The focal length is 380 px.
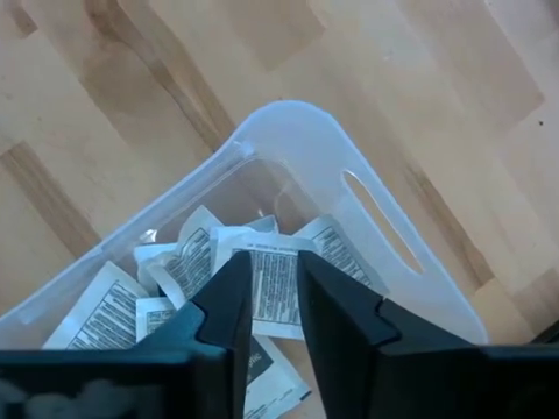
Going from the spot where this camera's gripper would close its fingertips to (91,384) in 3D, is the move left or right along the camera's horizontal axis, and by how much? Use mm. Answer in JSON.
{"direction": "left", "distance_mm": 17}

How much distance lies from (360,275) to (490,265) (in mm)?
85

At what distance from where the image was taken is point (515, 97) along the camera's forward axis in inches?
9.44

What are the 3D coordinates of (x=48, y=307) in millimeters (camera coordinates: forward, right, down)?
(204, -131, 56)

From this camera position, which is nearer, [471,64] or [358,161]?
[358,161]

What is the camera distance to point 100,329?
0.189m

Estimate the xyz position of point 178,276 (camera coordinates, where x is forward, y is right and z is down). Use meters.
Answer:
(0.196, -0.053, 0.035)

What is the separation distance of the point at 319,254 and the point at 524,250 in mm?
130

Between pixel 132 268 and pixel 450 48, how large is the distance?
0.224 m

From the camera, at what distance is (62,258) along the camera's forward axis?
20.6 cm

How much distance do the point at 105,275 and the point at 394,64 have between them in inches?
7.95

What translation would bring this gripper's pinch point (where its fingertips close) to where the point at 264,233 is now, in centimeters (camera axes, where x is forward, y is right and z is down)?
(9.0, -0.9, -0.6)

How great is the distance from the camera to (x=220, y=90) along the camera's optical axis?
0.703 feet

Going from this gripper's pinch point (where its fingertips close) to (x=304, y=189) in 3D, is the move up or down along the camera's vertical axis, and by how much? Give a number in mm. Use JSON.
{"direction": "up", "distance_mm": 30}

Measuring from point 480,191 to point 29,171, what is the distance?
0.264 m

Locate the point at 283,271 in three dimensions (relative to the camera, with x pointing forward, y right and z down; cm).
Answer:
(19.6, 0.2, 3.2)

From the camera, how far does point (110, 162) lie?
0.207m

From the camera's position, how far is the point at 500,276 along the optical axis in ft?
0.802

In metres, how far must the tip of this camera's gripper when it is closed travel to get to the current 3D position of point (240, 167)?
0.118

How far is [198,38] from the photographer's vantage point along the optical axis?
0.211 metres

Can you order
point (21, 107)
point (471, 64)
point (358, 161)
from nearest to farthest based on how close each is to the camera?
point (358, 161)
point (21, 107)
point (471, 64)

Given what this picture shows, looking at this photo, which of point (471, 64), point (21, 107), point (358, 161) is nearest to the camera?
point (358, 161)

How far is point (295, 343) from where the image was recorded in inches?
8.86

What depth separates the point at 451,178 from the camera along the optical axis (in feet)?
0.777

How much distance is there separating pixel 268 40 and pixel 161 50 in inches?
2.41

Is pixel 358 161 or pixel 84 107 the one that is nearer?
pixel 358 161
